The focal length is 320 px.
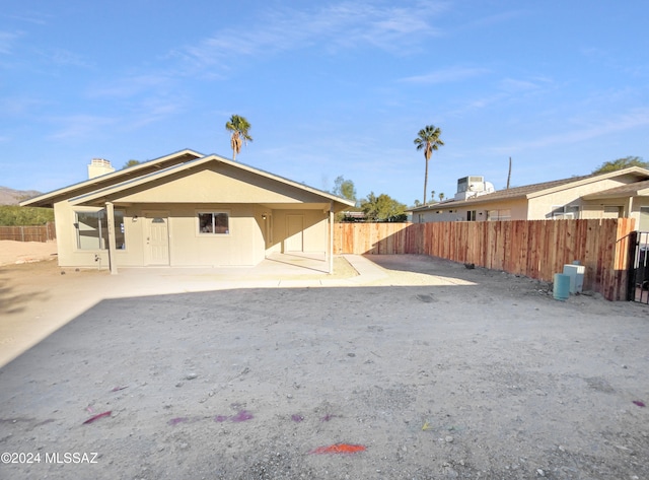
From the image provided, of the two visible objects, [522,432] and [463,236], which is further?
[463,236]

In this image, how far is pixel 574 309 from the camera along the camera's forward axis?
6.84 m

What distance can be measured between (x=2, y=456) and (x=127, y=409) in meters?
0.87

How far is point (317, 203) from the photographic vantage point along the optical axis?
39.8ft

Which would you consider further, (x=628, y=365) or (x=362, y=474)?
(x=628, y=365)

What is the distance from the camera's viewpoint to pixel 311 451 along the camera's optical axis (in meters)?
2.57

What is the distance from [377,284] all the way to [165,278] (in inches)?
267

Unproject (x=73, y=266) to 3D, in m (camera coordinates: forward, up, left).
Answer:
(13.12, -1.07, 10.17)

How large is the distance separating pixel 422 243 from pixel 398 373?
1615cm

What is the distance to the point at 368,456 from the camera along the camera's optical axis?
2510 millimetres

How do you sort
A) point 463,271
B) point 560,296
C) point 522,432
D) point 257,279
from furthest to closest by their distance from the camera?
point 463,271 → point 257,279 → point 560,296 → point 522,432

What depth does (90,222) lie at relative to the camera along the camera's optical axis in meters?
13.3

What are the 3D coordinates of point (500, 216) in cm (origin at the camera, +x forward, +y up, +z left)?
(1780, 128, -967)

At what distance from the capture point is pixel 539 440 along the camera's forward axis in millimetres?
2680

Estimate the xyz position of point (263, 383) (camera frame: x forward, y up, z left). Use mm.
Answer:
(3699, -1633, 701)

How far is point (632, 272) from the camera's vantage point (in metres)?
7.29

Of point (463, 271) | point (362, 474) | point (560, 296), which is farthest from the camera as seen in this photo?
point (463, 271)

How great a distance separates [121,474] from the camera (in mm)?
2336

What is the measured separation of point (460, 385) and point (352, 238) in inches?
634

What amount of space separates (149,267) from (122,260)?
127 cm

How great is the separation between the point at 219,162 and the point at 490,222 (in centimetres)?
1036

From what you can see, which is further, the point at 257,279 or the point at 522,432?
the point at 257,279

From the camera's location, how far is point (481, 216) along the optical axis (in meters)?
19.7
